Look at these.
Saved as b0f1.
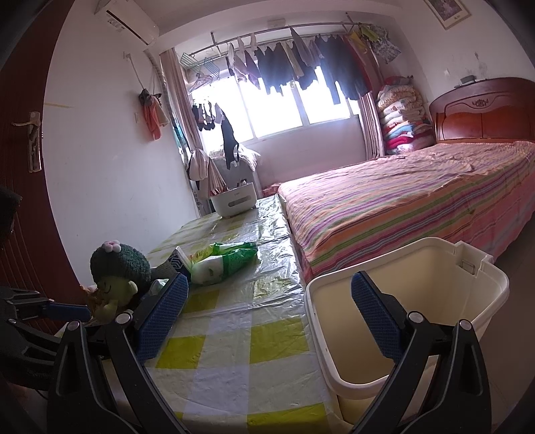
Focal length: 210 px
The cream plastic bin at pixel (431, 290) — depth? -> about 22.5 centimeters
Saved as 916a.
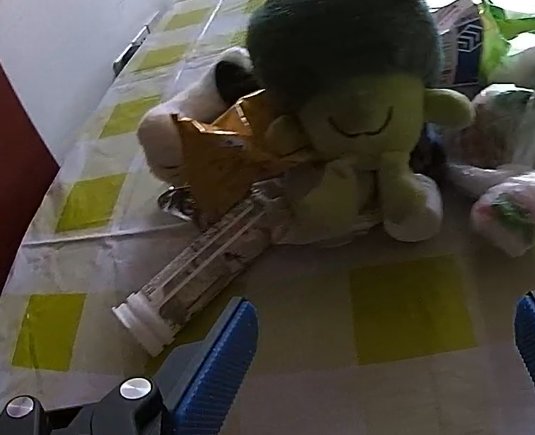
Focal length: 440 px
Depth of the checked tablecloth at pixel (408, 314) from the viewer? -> about 19.9 centimeters
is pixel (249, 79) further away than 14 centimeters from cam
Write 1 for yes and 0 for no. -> 1
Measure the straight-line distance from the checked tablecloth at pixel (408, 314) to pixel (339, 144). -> about 8.8 centimeters
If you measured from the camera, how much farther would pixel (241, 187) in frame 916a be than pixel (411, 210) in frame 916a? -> about 5.1 centimeters
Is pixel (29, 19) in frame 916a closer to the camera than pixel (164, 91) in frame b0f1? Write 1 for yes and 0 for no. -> 1
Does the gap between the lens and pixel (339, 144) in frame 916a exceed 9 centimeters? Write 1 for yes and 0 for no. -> 1
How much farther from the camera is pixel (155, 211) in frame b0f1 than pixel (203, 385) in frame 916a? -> 106.2 centimeters
